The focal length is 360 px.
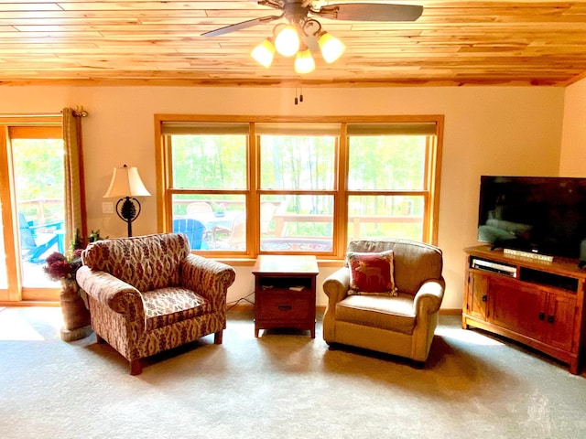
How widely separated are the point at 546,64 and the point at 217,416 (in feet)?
12.6

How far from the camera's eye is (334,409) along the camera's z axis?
2.30 meters

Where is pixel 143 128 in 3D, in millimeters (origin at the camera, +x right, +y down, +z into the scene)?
(-1549, -943, 3775)

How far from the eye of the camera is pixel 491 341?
3.26 m

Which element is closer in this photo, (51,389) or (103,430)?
(103,430)

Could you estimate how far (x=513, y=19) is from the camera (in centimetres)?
247

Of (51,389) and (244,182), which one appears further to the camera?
(244,182)

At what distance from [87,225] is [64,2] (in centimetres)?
229

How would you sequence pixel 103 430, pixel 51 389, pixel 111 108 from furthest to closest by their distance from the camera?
pixel 111 108 → pixel 51 389 → pixel 103 430

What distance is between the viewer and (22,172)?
153 inches

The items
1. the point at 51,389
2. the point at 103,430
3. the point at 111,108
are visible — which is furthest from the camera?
the point at 111,108

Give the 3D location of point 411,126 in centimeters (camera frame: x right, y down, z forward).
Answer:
(120, -94, 368)

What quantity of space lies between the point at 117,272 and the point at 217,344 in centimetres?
104

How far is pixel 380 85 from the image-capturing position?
144 inches

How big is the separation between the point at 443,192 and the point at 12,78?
451 centimetres

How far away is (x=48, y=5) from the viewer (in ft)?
7.67

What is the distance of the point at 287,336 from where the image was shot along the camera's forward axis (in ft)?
10.9

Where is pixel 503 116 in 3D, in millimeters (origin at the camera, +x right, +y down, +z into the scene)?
(2102, -1031, 3650)

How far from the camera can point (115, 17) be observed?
2488mm

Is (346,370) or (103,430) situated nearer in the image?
(103,430)

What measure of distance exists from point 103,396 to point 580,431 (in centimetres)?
296

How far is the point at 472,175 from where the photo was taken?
373cm

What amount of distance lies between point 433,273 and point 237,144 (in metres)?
2.32
